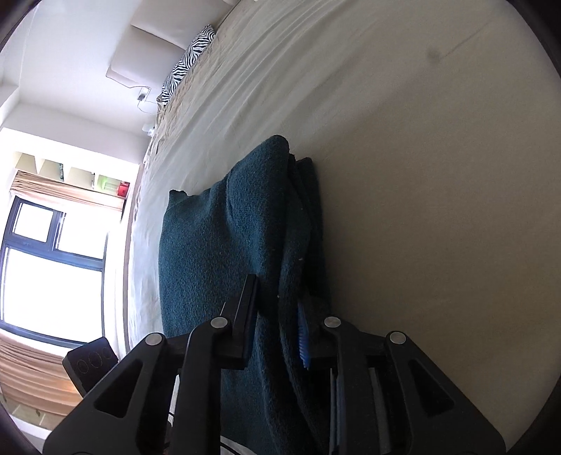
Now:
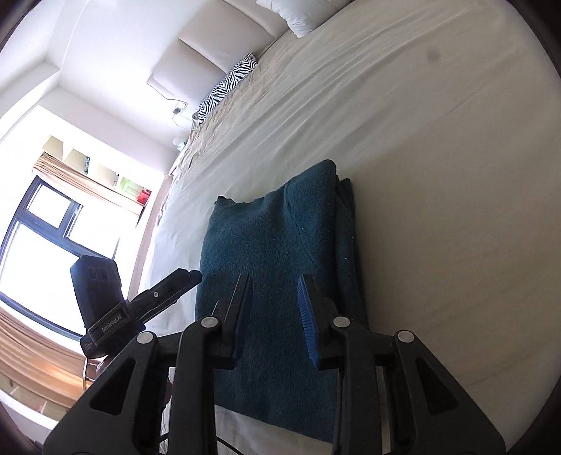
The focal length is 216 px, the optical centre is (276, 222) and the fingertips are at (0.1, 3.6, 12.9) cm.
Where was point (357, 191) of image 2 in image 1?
[320, 173]
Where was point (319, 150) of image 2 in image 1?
[272, 121]
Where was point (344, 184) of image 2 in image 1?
[301, 166]
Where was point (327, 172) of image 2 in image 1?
[273, 154]
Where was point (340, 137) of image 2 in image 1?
[296, 101]
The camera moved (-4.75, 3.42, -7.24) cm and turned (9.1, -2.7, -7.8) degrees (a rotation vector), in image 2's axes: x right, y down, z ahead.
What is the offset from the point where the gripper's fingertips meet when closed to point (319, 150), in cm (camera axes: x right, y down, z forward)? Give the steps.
Match in image 1: (272, 121)
Lens distortion: too large to triangulate
Depth by eye ≈ 32.7 cm
Right of the camera ≈ 7.0 cm
Down from the camera ≈ -11.5 cm
Offset = (right, down, depth) - fingertips = (7.0, -11.5, 32.7) - (0.1, 3.6, 12.9) = (6.9, -15.1, 19.8) cm
Between the fingers? no
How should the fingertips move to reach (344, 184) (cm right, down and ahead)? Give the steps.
Match in image 1: (301, 166)
Lens distortion: too large to triangulate
Depth by eye ≈ 24.3 cm
Right of the camera ≈ 8.0 cm
Down from the camera ≈ -4.5 cm
Offset = (right, down, depth) - fingertips = (8.0, -4.5, 24.3) - (0.1, 3.6, 12.9) = (7.9, -8.1, 11.4) cm
Between the fingers? no
